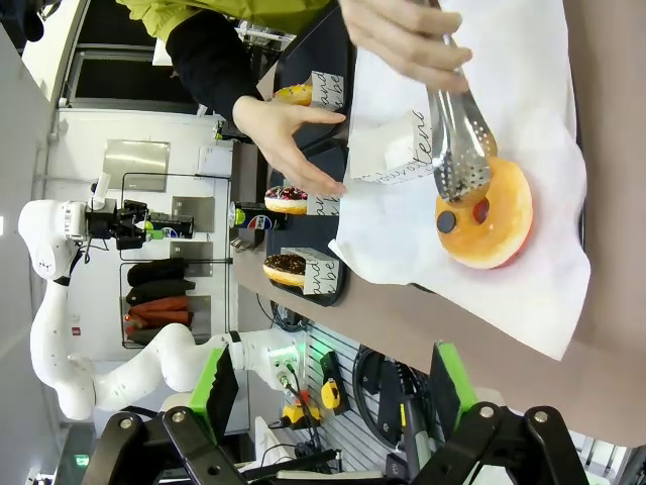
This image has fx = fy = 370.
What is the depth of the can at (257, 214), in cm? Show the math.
Real size ≈ 5.3 cm
Endpoints: (256, 230), (258, 203)
Size in the image = √((258 − 256)² + (230 − 203)²) = 27 px
Depth = focal length × real size / size in the image = 370 × 5.3 / 27 = 72.6 cm
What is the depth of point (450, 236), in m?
0.299
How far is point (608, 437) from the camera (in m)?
0.190
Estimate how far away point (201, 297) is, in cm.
365.2
